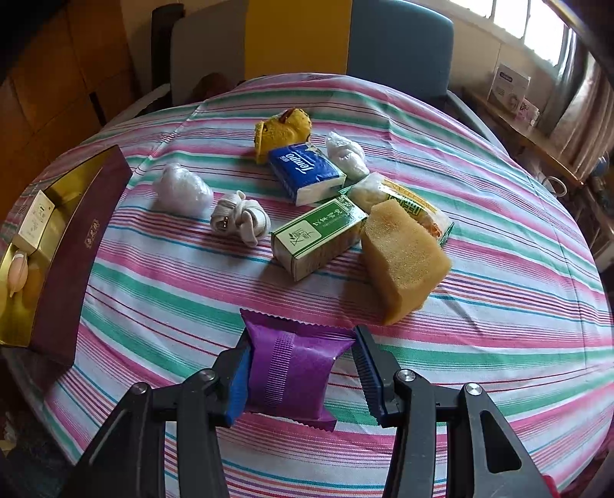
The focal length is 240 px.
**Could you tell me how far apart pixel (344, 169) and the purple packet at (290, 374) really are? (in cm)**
The distance is about 20.3 centimetres.

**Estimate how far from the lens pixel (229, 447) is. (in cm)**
Maybe 11.4 centimetres.

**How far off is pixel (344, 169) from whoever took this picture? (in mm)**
It's roughly 224 millimetres from the lens.

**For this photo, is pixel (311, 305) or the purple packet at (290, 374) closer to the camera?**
The purple packet at (290, 374), by the look of it.

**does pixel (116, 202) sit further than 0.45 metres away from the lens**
no

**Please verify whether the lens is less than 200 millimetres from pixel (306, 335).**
yes

